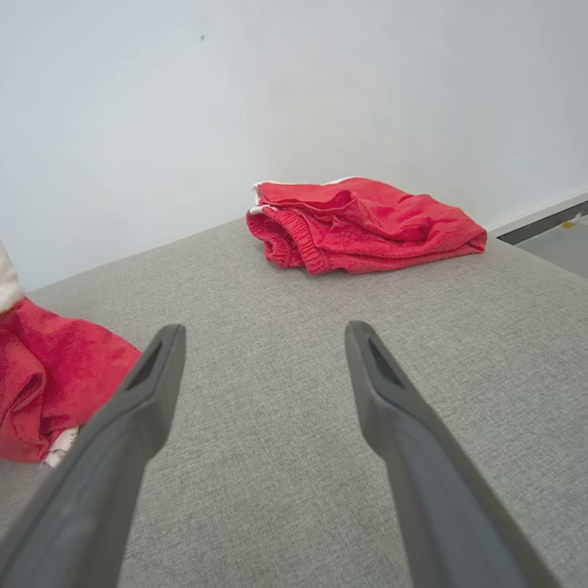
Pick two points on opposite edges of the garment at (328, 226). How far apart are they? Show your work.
Real size ~ 18.8 cm
Edge pixels: (250, 231), (470, 219)
Apparent size = sqrt((470 - 250)**2 + (231 - 219)**2) = 220 px
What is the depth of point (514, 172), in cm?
80.4
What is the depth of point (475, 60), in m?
0.668
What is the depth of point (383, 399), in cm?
8.3
